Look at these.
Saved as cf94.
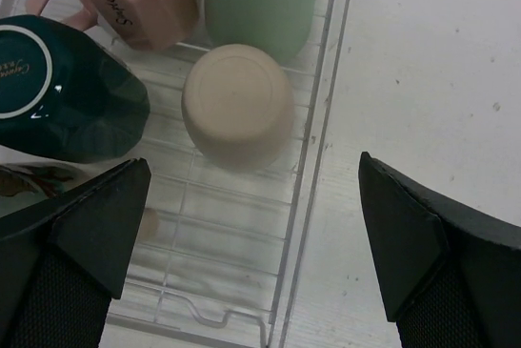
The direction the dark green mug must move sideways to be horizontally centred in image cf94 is right.
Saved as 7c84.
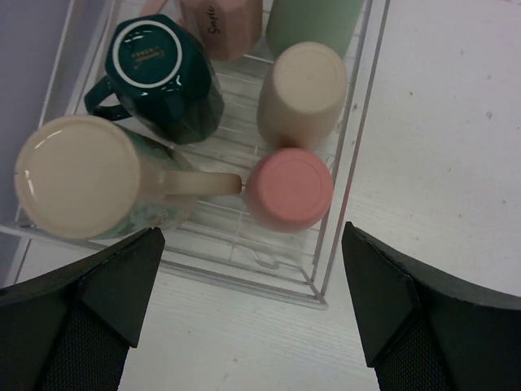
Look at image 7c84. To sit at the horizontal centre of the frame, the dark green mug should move right.
